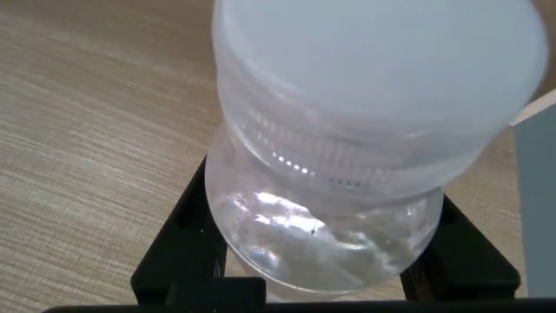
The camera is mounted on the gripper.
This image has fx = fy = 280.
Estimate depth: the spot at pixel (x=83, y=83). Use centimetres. 23.5 centimetres
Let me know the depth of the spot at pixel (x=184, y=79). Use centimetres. 25.0 centimetres
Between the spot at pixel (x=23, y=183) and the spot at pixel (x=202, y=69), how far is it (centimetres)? 16.2 centimetres
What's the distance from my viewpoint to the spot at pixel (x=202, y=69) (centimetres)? 25.6 centimetres
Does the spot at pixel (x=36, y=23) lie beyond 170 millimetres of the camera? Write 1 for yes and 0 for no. 1
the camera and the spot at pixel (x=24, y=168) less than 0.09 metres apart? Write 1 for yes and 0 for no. 0
